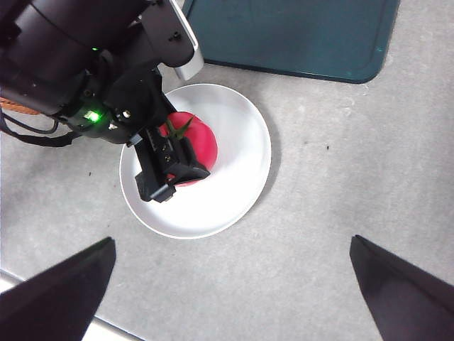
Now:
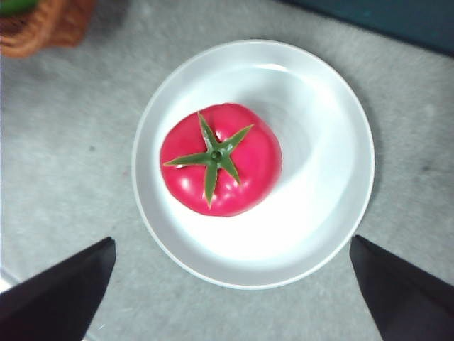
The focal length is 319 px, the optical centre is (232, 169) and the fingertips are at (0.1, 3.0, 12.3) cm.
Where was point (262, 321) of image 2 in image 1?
[220, 265]
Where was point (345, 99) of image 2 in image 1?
[250, 109]
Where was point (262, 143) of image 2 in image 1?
[201, 128]
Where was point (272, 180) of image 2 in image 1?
[209, 156]
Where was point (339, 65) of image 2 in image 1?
[246, 92]
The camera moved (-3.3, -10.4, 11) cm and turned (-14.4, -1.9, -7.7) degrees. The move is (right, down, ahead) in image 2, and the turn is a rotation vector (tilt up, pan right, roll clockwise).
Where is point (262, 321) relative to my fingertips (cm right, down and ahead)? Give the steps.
In image 1: (220, 265)
Lens distortion: small
With the camera's turn undone = (220, 265) rotated by (14.4, 1.9, 7.7) degrees = (224, 181)
Parallax in y = 181 − 321 = -140 px
Pixels from centre = 181 − 169 = 12 px
Depth = (focal length × move down − pixels from centre × move ahead) ÷ parallax = (319 × (-10.4) − 12 × 11) ÷ (-140) = (-3317.6 − 132) ÷ (-140) = -3449.6 ÷ (-140) = 24.6 cm
Right of the camera = (x − centre x) × depth ÷ focal length = (262 − 232) × 24.6 ÷ 319 = 2.3 cm
Down from the camera = (y − centre y) × depth ÷ focal length = (321 − 169) × 24.6 ÷ 319 = 11.7 cm
Offset = (right, down, depth) − fingertips = (2.3, 11.7, 24.6) − (0.1, 3.0, 12.3) = (2.2, 8.7, 12.3) cm
If I closed now, would that point be between the fingertips? no
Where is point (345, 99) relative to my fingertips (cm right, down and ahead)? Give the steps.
In image 1: (250, 109)
Lens distortion: small
With the camera's turn undone = (250, 109) rotated by (14.4, 1.9, 7.7) degrees = (277, 24)
Parallax in y = 24 − 99 = -75 px
Pixels from centre = 24 − 169 = -145 px
Depth = (focal length × move down − pixels from centre × move ahead) ÷ parallax = (319 × (-10.4) − (-145) × 11) ÷ (-75) = (-3317.6 − (-1595)) ÷ (-75) = -1722.6 ÷ (-75) = 23.0 cm
Right of the camera = (x − centre x) × depth ÷ focal length = (345 − 232) × 23.0 ÷ 319 = 8.1 cm
Down from the camera = (y − centre y) × depth ÷ focal length = (99 − 169) × 23.0 ÷ 319 = -5.0 cm
Offset = (right, down, depth) − fingertips = (8.1, -5.0, 23.0) − (0.1, 3.0, 12.3) = (8.0, -8.0, 10.7) cm
If I closed now, would that point be between the fingertips? no
